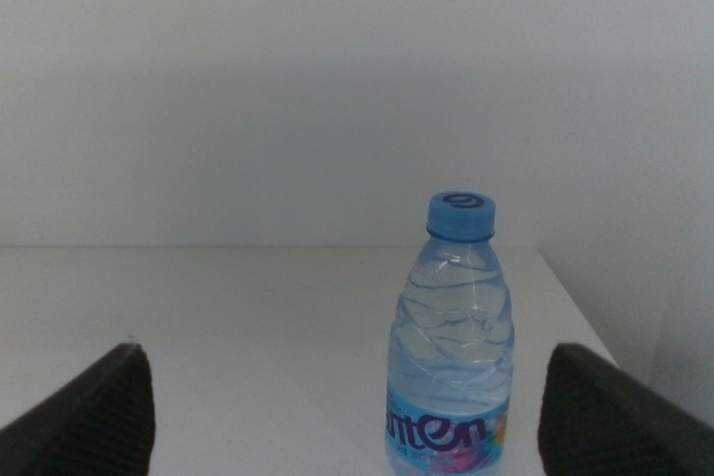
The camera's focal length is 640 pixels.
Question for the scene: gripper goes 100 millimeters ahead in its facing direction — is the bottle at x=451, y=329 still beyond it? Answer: yes
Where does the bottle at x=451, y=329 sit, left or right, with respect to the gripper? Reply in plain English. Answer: The lateral correction needed for the bottle at x=451, y=329 is to the right.
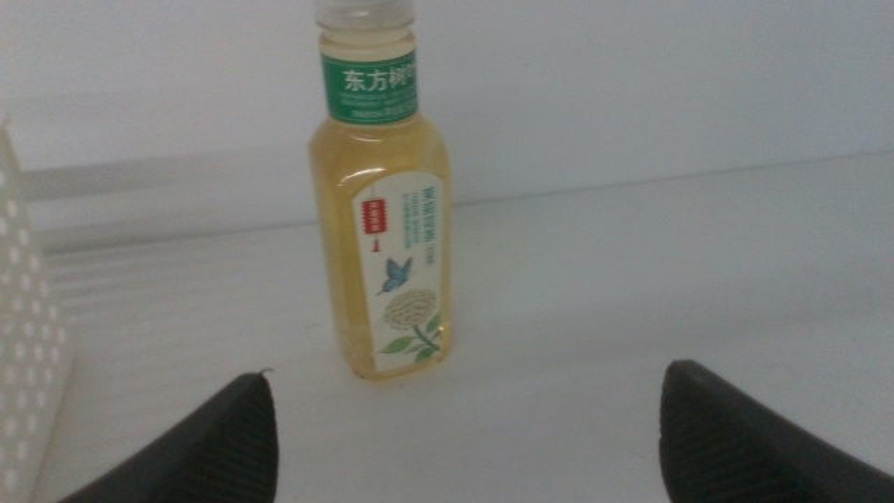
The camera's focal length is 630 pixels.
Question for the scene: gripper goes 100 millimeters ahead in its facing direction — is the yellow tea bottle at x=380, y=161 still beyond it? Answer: yes
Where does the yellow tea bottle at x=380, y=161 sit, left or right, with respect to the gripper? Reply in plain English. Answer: The lateral correction needed for the yellow tea bottle at x=380, y=161 is to the left.
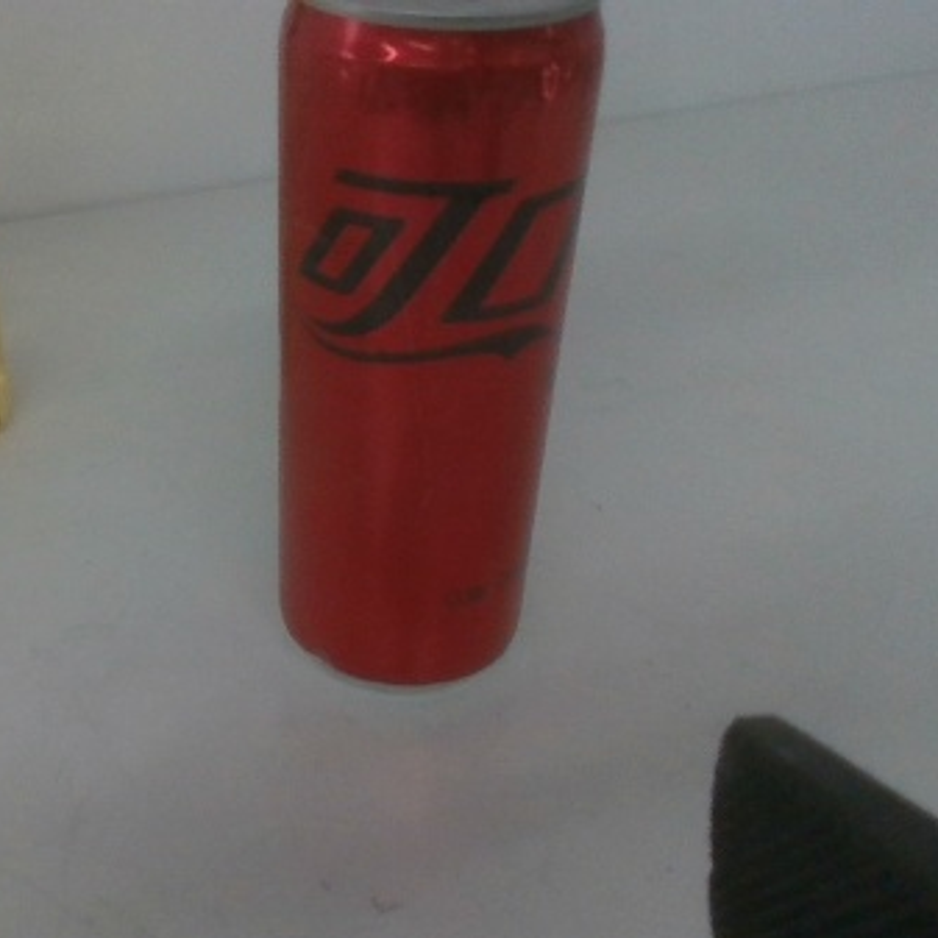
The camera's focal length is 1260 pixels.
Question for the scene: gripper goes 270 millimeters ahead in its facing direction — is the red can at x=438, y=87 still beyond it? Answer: no
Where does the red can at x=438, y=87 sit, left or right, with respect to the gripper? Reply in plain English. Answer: The lateral correction needed for the red can at x=438, y=87 is to the right.
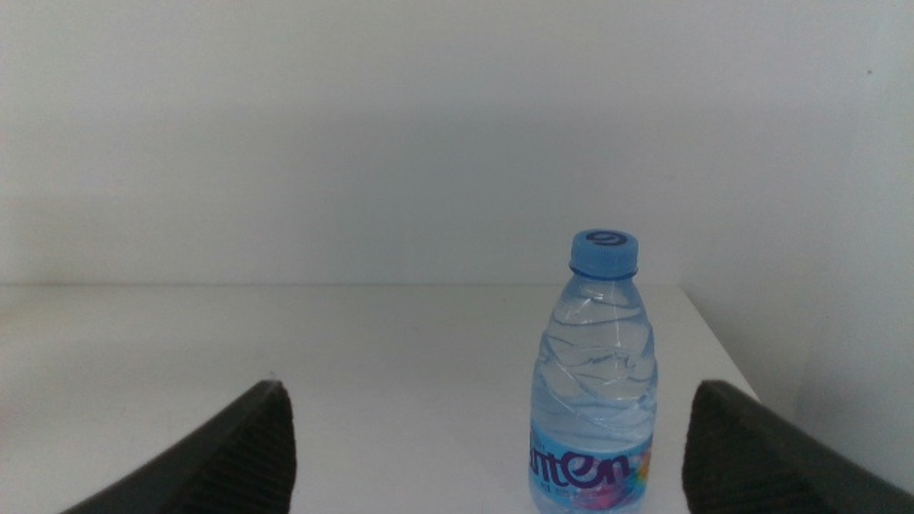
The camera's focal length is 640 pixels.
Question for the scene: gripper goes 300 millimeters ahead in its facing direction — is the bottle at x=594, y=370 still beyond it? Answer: no
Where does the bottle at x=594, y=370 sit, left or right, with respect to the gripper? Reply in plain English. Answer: The lateral correction needed for the bottle at x=594, y=370 is to the right.
